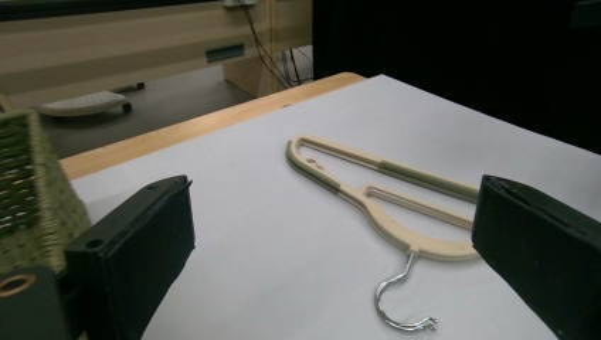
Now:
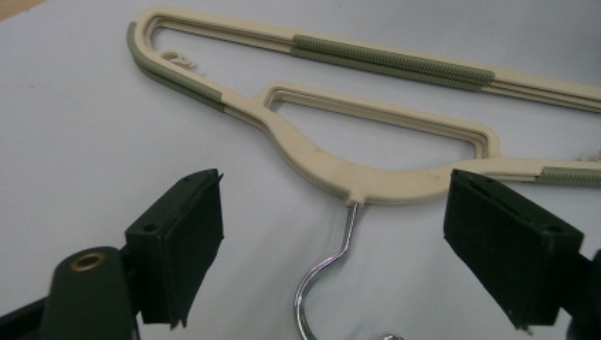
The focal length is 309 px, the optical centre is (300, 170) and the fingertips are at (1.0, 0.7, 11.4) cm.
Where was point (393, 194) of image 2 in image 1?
[435, 251]
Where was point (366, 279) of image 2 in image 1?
[416, 294]
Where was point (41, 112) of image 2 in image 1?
[237, 178]
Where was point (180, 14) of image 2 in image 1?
[316, 140]
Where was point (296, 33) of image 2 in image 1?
[383, 159]
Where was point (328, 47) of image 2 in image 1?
[401, 170]
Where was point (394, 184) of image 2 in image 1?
[436, 246]
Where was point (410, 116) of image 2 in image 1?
[447, 213]
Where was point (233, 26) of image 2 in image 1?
[346, 150]
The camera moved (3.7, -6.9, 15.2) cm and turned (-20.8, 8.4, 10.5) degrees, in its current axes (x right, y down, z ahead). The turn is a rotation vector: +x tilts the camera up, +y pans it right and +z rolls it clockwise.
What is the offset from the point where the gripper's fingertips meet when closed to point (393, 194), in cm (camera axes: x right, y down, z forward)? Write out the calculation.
Same point in image 1: (435, 251)
Lens distortion: small
Without the rotation = (435, 251) rotated by (20.8, -8.4, -10.5) degrees = (384, 116)
Shift in y = 116 - 194 = -78 px
Pixels from centre = 116 - 170 = -54 px
Depth = (focal length · move down - pixels from centre · move ahead) / shift = (309 · (-6.9) - (-54) · 15.2) / (-78) = (-2132.1 - (-820.8)) / (-78) = -1311.3 / (-78) = 16.8 cm
Right of the camera = (x - centre x) · depth / focal length = (393 - 300) · 16.8 / 309 = 5.1 cm
Down from the camera = (y - centre y) · depth / focal length = (194 - 170) · 16.8 / 309 = 1.3 cm
From the fingertips = (right, down, depth) - fingertips = (5.1, 1.3, 16.8) - (1.0, 0.7, 11.4) = (4.1, 0.6, 5.4) cm
Between the fingers? no
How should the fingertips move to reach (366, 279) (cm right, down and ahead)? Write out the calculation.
Same point in image 1: (416, 294)
Lens distortion: small
Without the rotation = (416, 294) rotated by (20.8, -8.4, -10.5) degrees = (370, 157)
Shift in y = 157 - 279 = -122 px
Pixels from centre = 157 - 170 = -13 px
Depth = (focal length · move down - pixels from centre · move ahead) / shift = (309 · (-6.9) - (-13) · 15.2) / (-122) = (-2132.1 - (-197.6)) / (-122) = -1934.5 / (-122) = 15.9 cm
Right of the camera = (x - centre x) · depth / focal length = (366 - 300) · 15.9 / 309 = 3.4 cm
Down from the camera = (y - centre y) · depth / focal length = (279 - 170) · 15.9 / 309 = 5.6 cm
From the fingertips = (right, down, depth) - fingertips = (3.4, 5.6, 15.9) - (1.0, 0.7, 11.4) = (2.4, 4.9, 4.5) cm
Between the fingers? no
